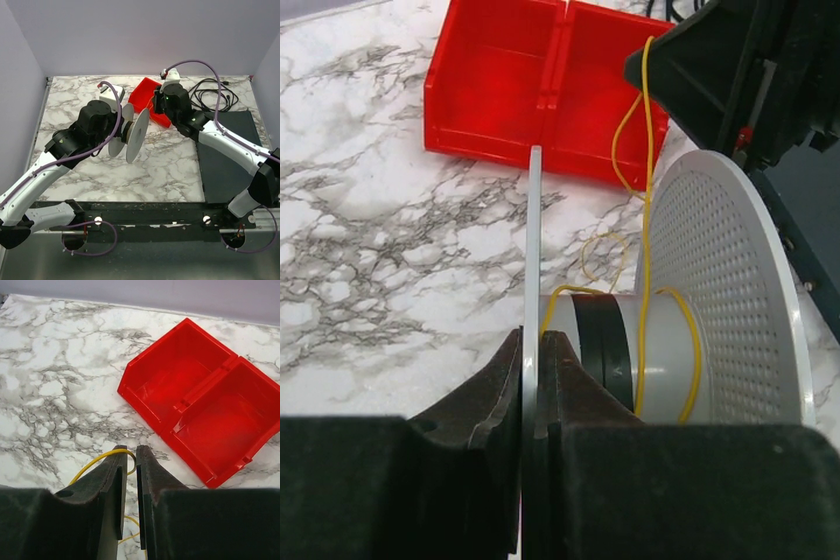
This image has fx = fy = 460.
How far from the camera would you say the point at (393, 232) is, in mm?
Around 484 mm.

How much distance lies between the spool at (731, 292) and the point at (310, 205), point to point, in mm?
Roughly 474 mm.

how far between the point at (393, 232) and the point at (713, 38)
Give it in mm.
approx 380 mm

camera to the spool at (731, 292) distance pls
Give it in mm.
147 mm from the camera.

i need the depth for the point at (575, 177)
Give it in mm.
Roughly 519 mm from the viewpoint.

Estimate depth: the point at (670, 220). Give it in mm.
About 200 mm from the camera.

How far does the camera sit from the point at (703, 281), in mm?
Roughly 168 mm from the viewpoint.

